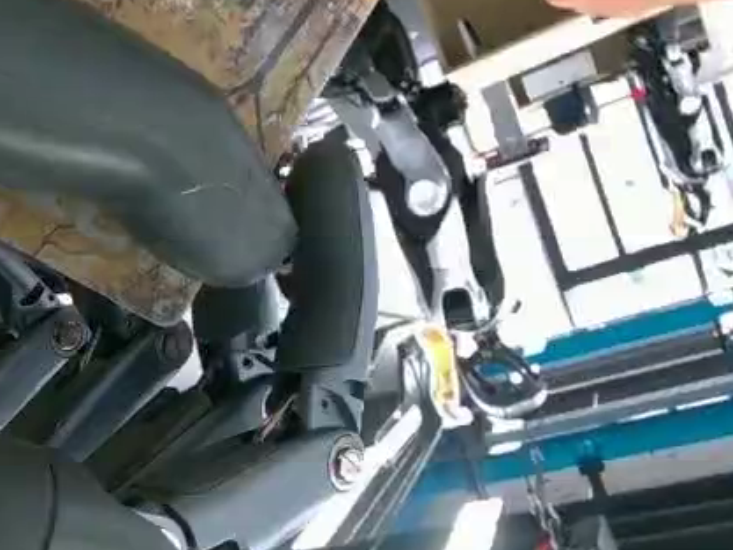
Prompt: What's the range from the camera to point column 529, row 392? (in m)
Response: 2.117 meters

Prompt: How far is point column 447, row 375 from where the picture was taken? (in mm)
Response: 2148 millimeters

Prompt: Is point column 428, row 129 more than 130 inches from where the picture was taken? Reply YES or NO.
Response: NO

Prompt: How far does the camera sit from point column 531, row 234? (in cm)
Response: 871.3 centimeters

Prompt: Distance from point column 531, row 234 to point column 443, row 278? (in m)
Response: 7.071 meters

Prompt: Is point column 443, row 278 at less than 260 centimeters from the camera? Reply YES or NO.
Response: YES

